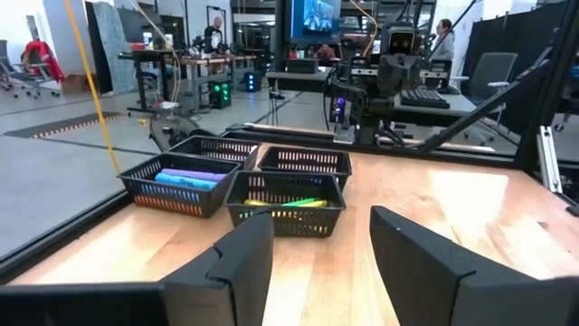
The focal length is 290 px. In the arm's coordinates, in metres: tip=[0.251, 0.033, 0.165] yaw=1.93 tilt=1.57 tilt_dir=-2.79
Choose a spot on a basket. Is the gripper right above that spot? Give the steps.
Basket: pixel (278, 188)
Going straight down, the gripper lands: below the picture
Offset right in the picture ~ -0.024 m
Offset up in the picture ~ 0.339 m
Picture right, in the arm's axes = (cos(yaw), sin(yaw)) = (cos(1.93), sin(1.93)) = (-0.352, 0.936)
Picture up, in the arm's axes = (-sin(yaw), cos(yaw)) = (-0.936, -0.352)
Move = offset right * picture right + offset up * picture up = -0.024 * (-0.352, 0.936) + 0.339 * (-0.936, -0.352) = (-0.309, -0.142) m
New position = tip + move = (0.251, 0.033) + (-0.309, -0.142) = (-0.058, -0.109) m
Length of the move = sqrt((-0.309)**2 + (-0.142)**2) = 0.340 m
Lined up (within 0.02 m)? 0.340 >= 0.02, so no
